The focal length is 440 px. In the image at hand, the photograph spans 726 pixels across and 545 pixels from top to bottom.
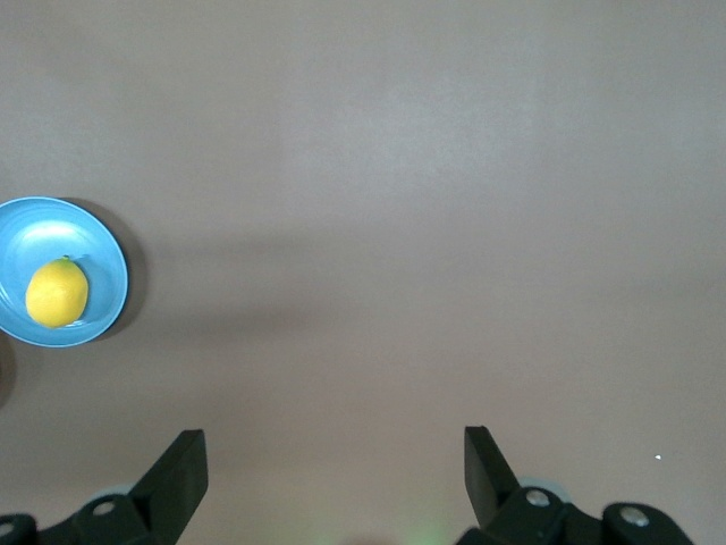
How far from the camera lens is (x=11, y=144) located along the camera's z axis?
55.6 cm

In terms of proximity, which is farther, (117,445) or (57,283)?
(117,445)

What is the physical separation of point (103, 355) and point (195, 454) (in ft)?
1.905

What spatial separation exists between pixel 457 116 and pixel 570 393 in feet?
1.455

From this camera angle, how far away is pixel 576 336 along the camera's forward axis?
0.649m

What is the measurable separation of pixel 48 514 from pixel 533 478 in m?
0.755

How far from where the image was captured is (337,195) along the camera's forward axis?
590mm

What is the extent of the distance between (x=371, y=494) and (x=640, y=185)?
0.605 metres

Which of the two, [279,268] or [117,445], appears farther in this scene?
[117,445]

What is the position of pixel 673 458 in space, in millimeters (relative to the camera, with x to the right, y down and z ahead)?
(495, 296, 700)

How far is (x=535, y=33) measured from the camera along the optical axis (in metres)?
0.559

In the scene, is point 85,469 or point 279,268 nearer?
point 279,268

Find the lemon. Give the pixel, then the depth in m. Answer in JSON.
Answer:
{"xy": [57, 292], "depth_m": 0.530}

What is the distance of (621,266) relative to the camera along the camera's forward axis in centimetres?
63.0

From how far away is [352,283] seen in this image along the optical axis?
24.23 inches

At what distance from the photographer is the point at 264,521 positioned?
2.256 feet

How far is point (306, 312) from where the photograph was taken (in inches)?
24.46

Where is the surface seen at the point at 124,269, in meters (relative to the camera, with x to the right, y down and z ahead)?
(-0.319, -0.006, 0.576)
